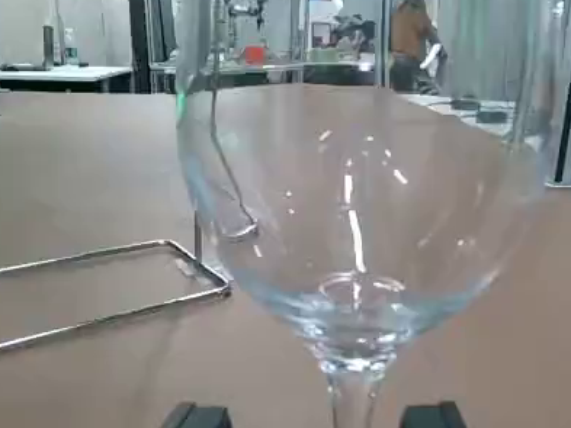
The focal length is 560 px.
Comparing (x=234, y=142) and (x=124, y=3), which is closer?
(x=234, y=142)

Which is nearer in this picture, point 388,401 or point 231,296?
point 388,401

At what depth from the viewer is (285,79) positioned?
0.333ft

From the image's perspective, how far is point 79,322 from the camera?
1.138 ft

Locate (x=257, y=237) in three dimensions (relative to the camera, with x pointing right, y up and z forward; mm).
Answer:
(-5, -5, 109)

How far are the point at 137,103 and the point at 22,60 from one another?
2.98m

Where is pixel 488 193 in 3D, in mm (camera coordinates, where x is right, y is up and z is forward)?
(40, 4, 108)

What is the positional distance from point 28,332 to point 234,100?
284 millimetres

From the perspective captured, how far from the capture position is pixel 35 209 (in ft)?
1.90

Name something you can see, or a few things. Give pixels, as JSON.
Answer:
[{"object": "goblet", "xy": [358, 174]}]

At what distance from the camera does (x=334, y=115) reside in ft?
0.33

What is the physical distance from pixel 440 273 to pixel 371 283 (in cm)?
1.4

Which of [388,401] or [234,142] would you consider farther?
[388,401]

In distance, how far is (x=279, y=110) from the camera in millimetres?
103

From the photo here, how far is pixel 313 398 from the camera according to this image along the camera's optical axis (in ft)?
0.87

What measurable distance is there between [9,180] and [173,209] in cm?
24.3

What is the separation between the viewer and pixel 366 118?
0.334 feet

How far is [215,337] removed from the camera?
0.33 meters
